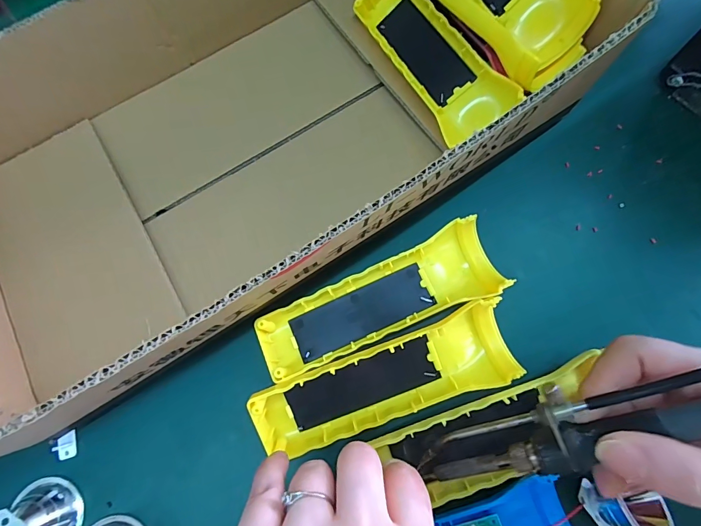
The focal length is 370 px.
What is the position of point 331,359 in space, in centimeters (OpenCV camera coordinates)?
(-1.1, 5.8, 22.2)

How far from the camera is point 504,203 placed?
266mm

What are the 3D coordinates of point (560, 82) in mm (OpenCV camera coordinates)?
(106, -91, 189)

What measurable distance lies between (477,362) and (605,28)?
0.21 metres

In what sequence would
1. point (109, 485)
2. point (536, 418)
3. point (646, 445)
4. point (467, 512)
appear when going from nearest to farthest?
point (646, 445) → point (536, 418) → point (467, 512) → point (109, 485)

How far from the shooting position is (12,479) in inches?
8.91

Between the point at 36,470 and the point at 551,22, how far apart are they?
413 mm

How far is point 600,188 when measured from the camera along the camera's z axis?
0.866 feet

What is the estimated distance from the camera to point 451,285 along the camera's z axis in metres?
0.24

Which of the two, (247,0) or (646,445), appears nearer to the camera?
(646,445)

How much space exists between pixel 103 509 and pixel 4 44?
0.924ft

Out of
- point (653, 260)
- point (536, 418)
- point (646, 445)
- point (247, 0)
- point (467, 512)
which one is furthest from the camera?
point (247, 0)

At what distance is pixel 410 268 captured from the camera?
246 mm

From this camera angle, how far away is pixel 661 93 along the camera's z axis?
277 millimetres

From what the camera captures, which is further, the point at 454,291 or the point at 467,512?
the point at 454,291

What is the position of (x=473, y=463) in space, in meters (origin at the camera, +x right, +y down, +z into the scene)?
(0.064, 0.105, 0.194)

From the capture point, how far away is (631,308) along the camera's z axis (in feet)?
0.80

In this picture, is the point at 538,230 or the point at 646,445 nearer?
the point at 646,445

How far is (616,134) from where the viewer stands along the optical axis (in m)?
0.27

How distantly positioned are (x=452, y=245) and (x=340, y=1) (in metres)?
0.21

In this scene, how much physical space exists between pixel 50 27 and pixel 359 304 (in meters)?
0.25

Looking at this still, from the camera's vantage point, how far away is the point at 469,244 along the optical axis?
0.25 m

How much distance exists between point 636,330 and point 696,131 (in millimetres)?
157
